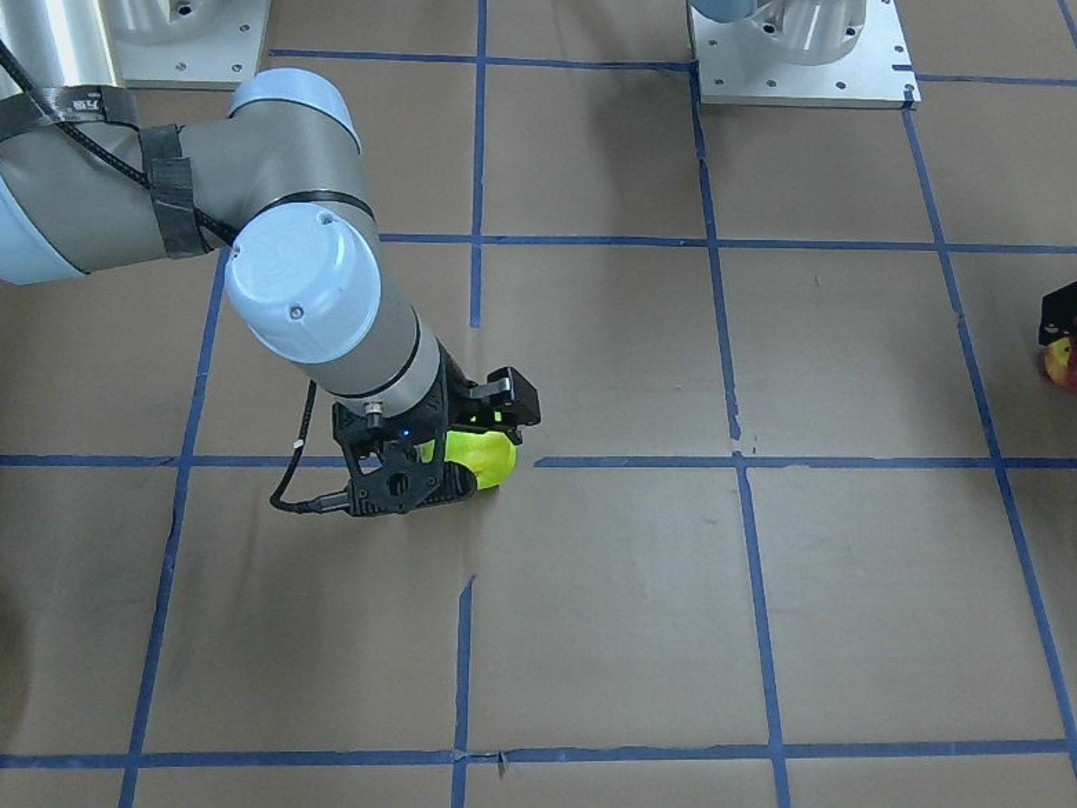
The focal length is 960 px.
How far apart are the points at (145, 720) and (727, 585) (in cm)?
47.2
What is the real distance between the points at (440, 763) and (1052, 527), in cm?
56.0
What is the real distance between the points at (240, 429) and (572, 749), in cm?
39.5
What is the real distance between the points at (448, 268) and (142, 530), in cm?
36.1
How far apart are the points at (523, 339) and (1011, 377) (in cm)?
46.7
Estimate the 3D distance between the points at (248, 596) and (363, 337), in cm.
36.7
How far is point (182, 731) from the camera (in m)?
0.733
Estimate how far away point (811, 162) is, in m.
1.042
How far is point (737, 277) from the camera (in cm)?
96.0
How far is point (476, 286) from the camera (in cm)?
94.3
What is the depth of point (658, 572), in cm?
80.9
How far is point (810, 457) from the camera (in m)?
0.871
